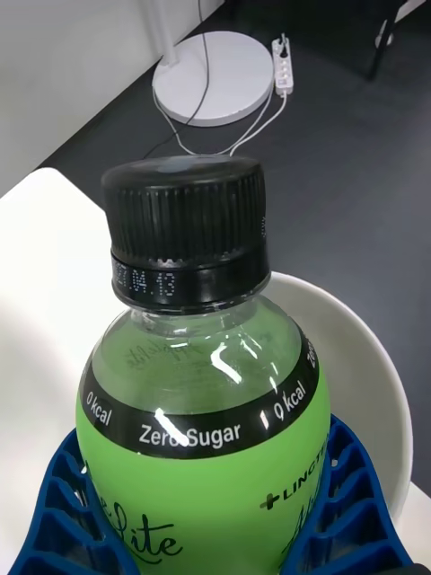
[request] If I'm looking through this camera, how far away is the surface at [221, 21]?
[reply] 186.8 centimetres
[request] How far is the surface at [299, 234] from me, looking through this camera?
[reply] 132.7 centimetres
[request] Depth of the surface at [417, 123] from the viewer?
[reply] 146.1 centimetres
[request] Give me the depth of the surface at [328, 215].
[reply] 134.3 centimetres
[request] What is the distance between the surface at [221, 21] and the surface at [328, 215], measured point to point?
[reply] 132.9 centimetres
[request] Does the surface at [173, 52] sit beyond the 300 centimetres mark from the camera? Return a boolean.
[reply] False
